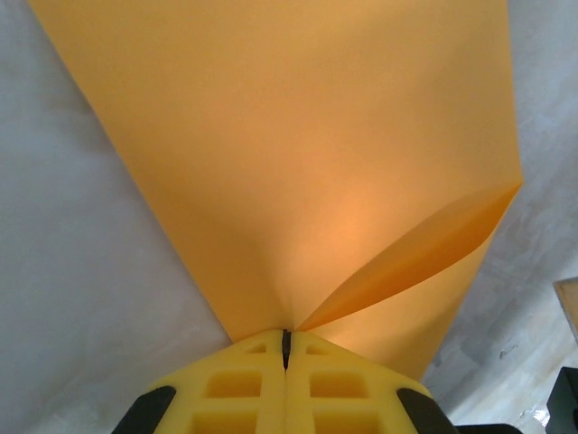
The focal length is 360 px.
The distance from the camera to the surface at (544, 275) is 15.3 centimetres.
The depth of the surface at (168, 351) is 7.8 centimetres.
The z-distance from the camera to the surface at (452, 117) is 9.5 centimetres.
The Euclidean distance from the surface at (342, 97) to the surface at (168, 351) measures 6.8 centimetres.
